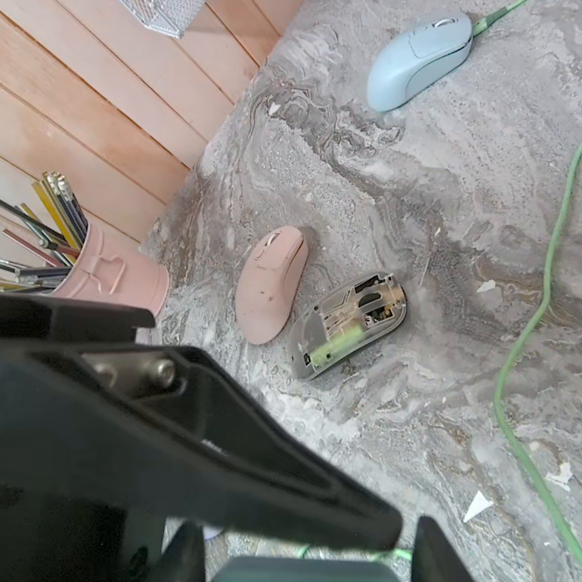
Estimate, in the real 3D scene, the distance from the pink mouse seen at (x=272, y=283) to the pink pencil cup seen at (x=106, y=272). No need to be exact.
Measured in 3D, the distance from the pink mouse seen at (x=272, y=283) to the pink pencil cup is 9 in.
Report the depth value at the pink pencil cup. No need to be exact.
The pink pencil cup lies at roughly 20 in from the camera.
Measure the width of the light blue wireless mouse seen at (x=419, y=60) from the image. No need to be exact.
The width across the light blue wireless mouse seen at (x=419, y=60) works out to 2 in.
